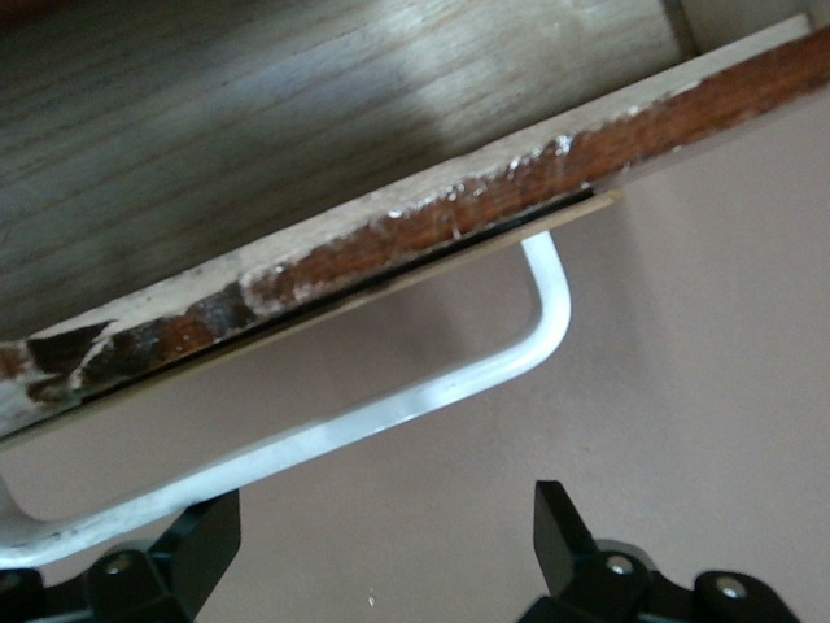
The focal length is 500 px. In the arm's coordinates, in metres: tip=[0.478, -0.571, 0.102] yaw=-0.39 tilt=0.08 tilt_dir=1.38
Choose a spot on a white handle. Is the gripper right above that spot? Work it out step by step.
White handle: pixel (30, 541)
Where the gripper would land: (404, 429)
Error right in the image: about -0.095 m
Error up in the image: about 0.002 m
Image right, in the arm's axes = (cos(yaw), sin(yaw)) = (cos(-0.39), sin(-0.39)) = (0.925, -0.380)
Image up, in the arm's axes = (-sin(yaw), cos(yaw)) = (0.380, 0.925)
Move = error right * image right + error up * image up = -0.095 * (0.925, -0.380) + 0.002 * (0.380, 0.925) = (-0.087, 0.038) m
Target = tip + move = (0.478, -0.571) + (-0.087, 0.038) = (0.391, -0.533) m
Length of the move = sqrt((-0.087)^2 + 0.038^2) = 0.095 m
Lined up (within 0.02 m)? 0.095 >= 0.02, so no
